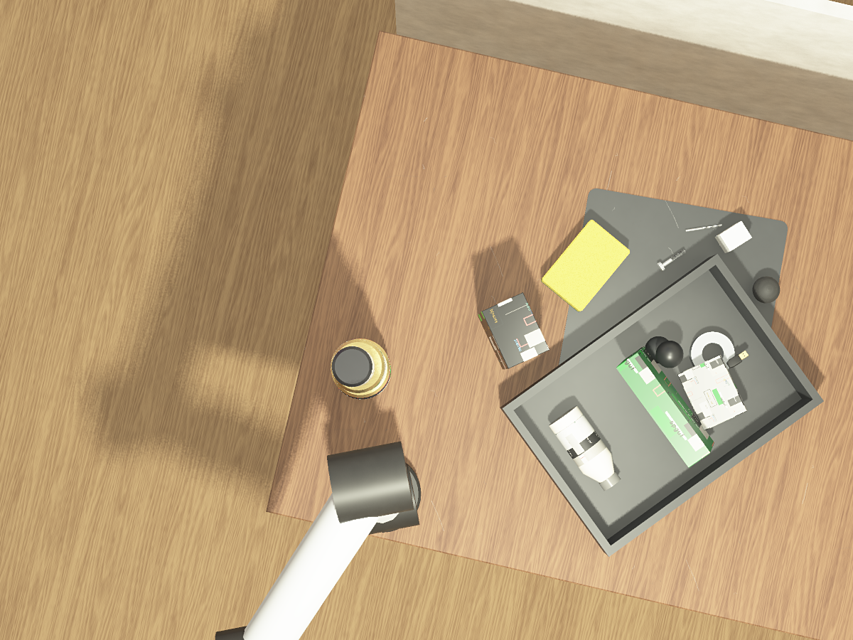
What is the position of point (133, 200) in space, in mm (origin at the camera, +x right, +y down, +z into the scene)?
(-571, -232, 3419)

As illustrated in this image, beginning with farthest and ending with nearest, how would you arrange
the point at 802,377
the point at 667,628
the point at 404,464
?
the point at 667,628
the point at 802,377
the point at 404,464

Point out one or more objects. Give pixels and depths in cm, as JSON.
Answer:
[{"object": "bottle", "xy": [585, 447], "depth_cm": 252.2}, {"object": "ball", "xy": [766, 289], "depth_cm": 254.6}]

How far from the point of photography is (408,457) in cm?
257.4

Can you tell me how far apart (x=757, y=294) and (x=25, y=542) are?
1586 mm

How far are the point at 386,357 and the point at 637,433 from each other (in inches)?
15.33

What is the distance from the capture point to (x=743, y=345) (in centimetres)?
257.9

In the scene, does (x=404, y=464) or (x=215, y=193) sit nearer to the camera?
(x=404, y=464)

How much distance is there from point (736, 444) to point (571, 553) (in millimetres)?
291

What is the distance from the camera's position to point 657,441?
2573mm

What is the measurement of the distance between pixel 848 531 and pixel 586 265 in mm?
550

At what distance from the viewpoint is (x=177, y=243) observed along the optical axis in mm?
3417

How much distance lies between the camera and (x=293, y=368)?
3.410m

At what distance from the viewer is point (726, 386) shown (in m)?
2.520

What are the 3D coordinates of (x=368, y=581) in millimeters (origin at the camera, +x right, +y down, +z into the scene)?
(-112, 507, 3398)

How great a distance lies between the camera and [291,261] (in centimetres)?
341.7

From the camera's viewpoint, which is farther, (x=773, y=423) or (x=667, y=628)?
(x=667, y=628)

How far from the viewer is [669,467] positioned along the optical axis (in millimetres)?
2572
